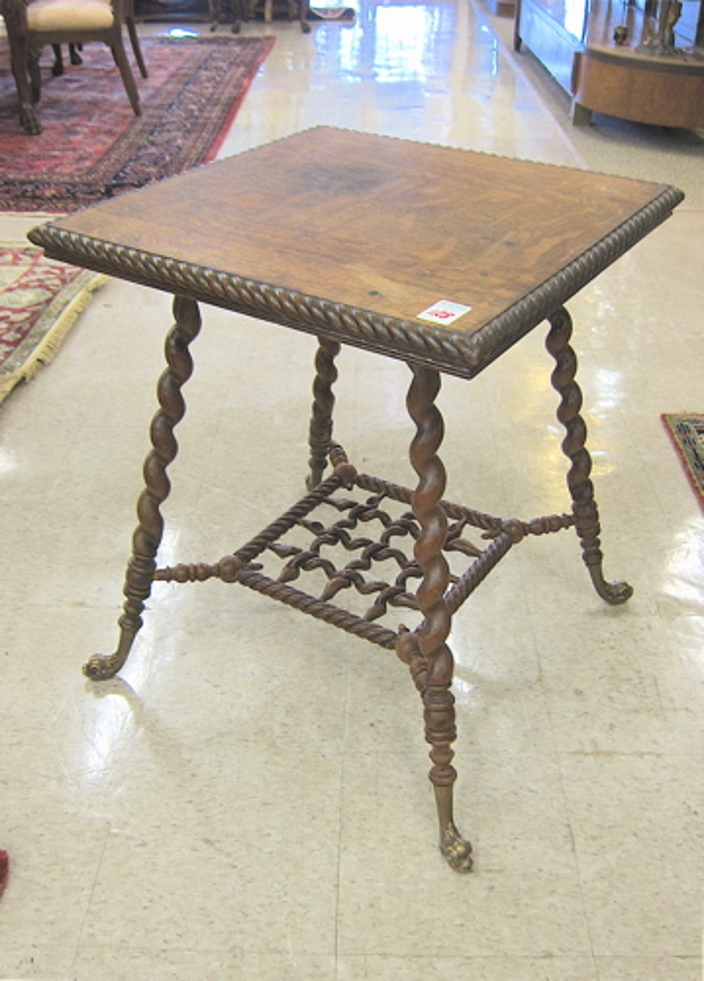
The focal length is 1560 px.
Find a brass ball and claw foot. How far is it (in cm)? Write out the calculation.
Pixel: (452, 834)
Edges: (440, 787), (463, 872)
Span in the image = sqrt((463 - 440)^2 + (872 - 787)^2) = 88 px
Actual span ≈ 10.6 cm
Distance = focal length * actual span / span in the image = 1560 * 10.6 / 88 = 187.9 cm
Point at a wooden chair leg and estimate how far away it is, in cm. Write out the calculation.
Pixel: (24, 87)
Edges: (16, 40), (32, 134)
Span in the image = sqrt((32 - 16)^2 + (134 - 40)^2) = 95 px
Actual span ≈ 29.3 cm
Distance = focal length * actual span / span in the image = 1560 * 29.3 / 95 = 481.1 cm
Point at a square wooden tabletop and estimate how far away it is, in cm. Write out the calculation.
Pixel: (371, 240)
Edges: (30, 234), (659, 222)
Span in the image = sqrt((659 - 30)^2 + (234 - 222)^2) = 629 px
Actual span ≈ 74.7 cm
Distance = focal length * actual span / span in the image = 1560 * 74.7 / 629 = 185.3 cm
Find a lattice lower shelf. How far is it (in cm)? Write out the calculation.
Pixel: (361, 554)
Edges: (153, 573), (573, 522)
Span in the image = sqrt((573 - 153)^2 + (573 - 522)^2) = 423 px
Actual span ≈ 61.6 cm
Distance = focal length * actual span / span in the image = 1560 * 61.6 / 423 = 227.2 cm
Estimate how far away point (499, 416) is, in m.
2.851
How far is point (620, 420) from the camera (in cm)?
283.0
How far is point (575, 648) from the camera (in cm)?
223.0
